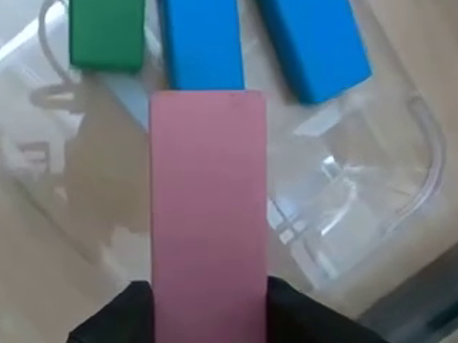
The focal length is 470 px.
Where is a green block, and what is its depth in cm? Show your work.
Pixel: (108, 13)
Endpoints: (69, 17), (143, 17)
Size in pixels = 143 - 69 = 74 px
Physical size ≈ 2.4 cm
Distance = focal length · physical size / size in pixels = 470 · 2.4 / 74 = 15.2 cm
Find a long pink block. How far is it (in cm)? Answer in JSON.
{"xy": [208, 260], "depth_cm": 9.4}
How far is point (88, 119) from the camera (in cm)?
17.3
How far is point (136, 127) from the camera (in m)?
0.175
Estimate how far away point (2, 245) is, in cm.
18.0
